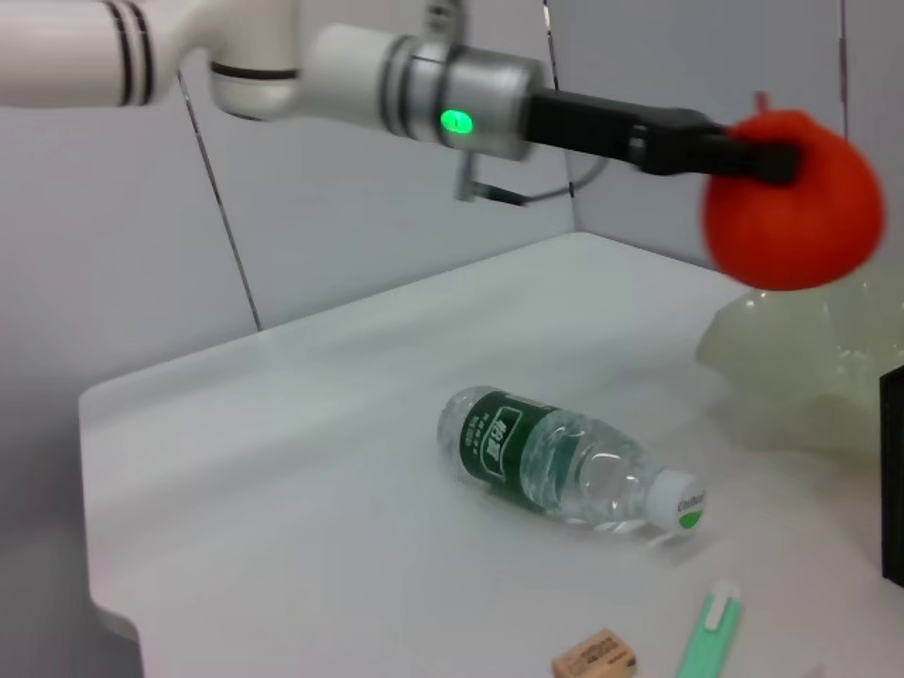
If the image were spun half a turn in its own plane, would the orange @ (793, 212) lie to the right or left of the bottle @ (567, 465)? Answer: left
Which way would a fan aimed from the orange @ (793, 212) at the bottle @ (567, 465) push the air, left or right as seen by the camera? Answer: left
